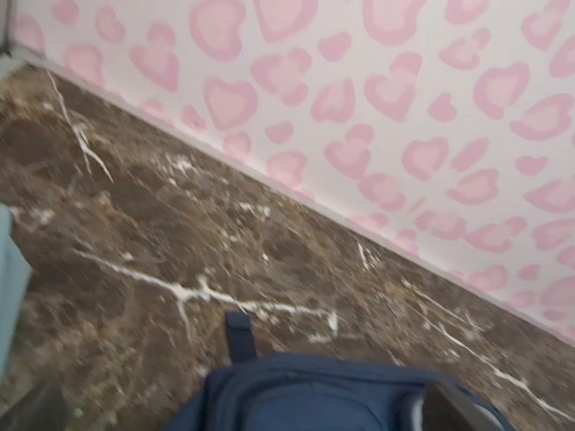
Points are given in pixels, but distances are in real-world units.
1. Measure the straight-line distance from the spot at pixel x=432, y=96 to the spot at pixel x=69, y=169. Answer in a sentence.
In the real scene, the spot at pixel x=432, y=96 and the spot at pixel x=69, y=169 are separated by 16.6 inches, point to point.
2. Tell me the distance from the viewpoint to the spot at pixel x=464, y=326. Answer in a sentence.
The range from the camera to the spot at pixel x=464, y=326 is 22.2 inches.
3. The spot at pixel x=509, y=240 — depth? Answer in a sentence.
The distance between the camera and the spot at pixel x=509, y=240 comes out to 24.4 inches.
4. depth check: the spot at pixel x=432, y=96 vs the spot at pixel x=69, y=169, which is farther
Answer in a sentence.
Of the pair the spot at pixel x=432, y=96 and the spot at pixel x=69, y=169, the one farther out is the spot at pixel x=432, y=96.
